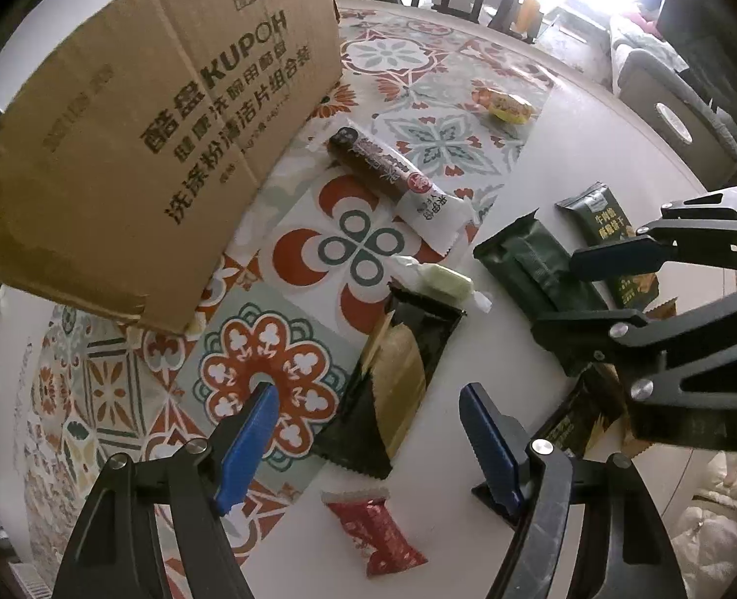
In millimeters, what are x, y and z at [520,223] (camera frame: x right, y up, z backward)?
(82, 42, -144)

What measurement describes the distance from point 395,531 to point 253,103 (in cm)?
22.3

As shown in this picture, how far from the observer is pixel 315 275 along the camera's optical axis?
0.16 metres

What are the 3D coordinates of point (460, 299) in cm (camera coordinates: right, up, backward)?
(4.2, 0.0, -13.3)

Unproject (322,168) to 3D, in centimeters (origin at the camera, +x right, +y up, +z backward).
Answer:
(-2.9, 8.2, -17.3)

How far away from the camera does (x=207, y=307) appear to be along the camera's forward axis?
0.512 feet

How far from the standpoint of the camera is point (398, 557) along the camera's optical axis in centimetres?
10.3

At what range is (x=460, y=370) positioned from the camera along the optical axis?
139mm

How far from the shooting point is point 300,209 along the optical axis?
167 millimetres

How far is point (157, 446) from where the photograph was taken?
13.7 centimetres

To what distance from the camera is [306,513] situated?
125 millimetres

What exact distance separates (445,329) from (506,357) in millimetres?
38

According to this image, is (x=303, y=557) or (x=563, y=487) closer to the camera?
(x=563, y=487)

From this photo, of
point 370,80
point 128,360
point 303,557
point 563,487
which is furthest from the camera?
point 370,80

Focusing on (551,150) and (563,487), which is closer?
(563,487)

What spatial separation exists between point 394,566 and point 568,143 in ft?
0.97

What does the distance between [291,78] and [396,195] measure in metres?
0.10

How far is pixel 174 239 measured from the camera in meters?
0.12

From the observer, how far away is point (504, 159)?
0.553 feet

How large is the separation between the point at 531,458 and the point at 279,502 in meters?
0.13

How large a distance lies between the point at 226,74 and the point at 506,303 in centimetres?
17.7

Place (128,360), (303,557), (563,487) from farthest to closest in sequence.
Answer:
(128,360) > (303,557) > (563,487)

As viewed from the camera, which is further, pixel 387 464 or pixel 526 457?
pixel 387 464
